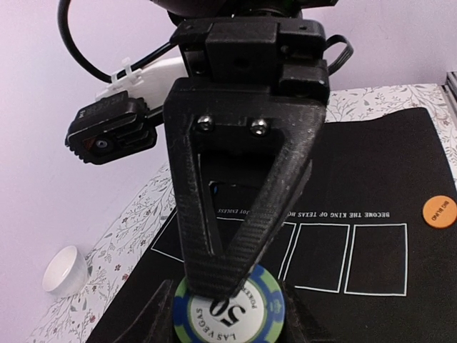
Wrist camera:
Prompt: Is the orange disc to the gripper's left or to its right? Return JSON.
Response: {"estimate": "right"}

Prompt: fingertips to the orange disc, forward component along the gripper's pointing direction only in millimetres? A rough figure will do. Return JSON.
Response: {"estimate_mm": 123}

